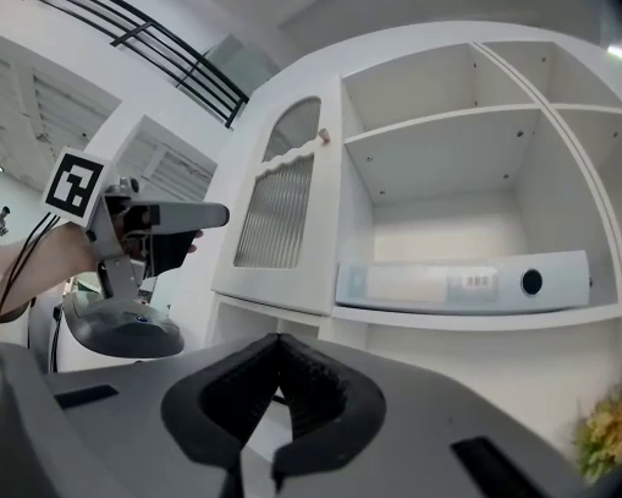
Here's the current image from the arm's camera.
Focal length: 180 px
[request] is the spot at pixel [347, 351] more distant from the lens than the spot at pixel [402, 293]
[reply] Nope
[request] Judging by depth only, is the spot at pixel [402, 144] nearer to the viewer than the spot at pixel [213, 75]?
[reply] Yep
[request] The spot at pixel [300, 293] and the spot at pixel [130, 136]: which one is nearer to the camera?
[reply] Pretty sure it's the spot at pixel [300, 293].
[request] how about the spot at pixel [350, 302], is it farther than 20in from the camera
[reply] Nope
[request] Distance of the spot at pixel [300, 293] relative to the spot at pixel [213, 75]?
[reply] roughly 104.5in
